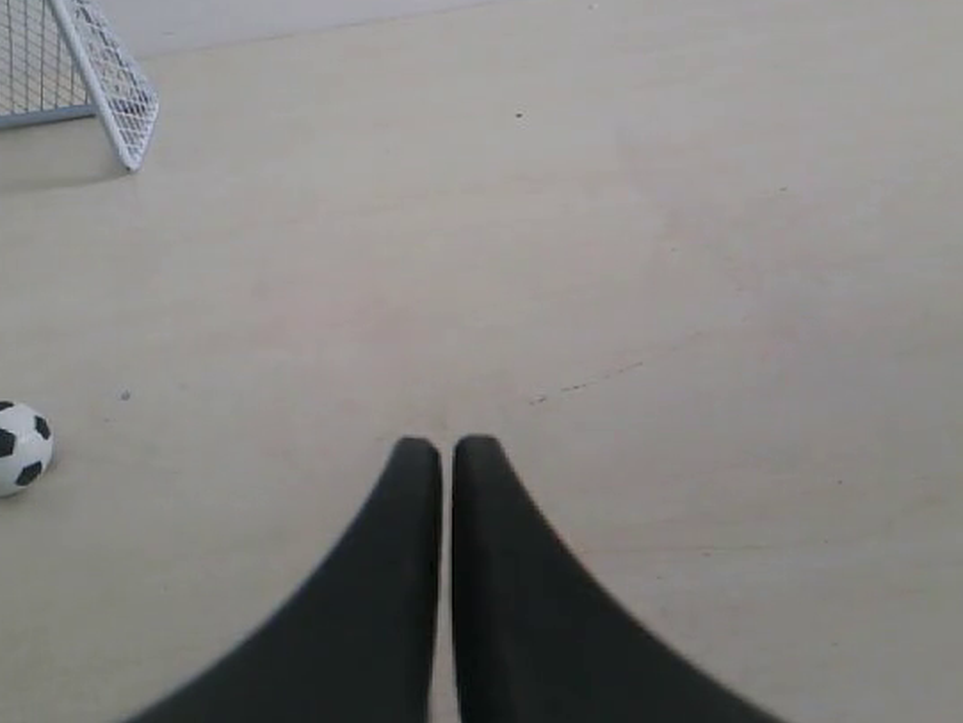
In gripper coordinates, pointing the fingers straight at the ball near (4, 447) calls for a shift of 16.3 centimeters to the left and 10.4 centimeters down.
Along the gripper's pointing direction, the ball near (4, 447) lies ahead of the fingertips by 18.1 centimeters.
